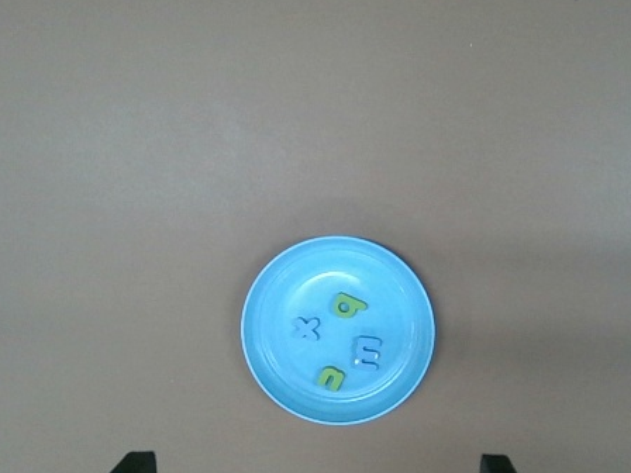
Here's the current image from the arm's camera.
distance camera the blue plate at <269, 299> 57.6 cm
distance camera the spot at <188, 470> 61.0 cm
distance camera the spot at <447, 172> 56.0 cm
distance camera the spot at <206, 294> 59.5 cm
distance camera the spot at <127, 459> 14.4 cm
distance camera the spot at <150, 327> 60.4 cm
